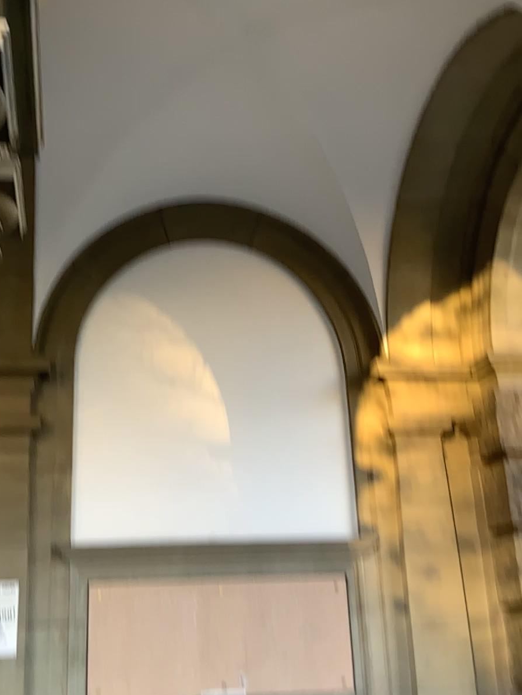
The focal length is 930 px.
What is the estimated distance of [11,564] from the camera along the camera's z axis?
9.01ft

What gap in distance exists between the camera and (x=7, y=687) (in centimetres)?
260

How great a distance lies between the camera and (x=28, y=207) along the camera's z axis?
10.1 ft

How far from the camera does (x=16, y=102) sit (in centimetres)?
275

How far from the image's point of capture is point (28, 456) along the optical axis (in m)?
2.85
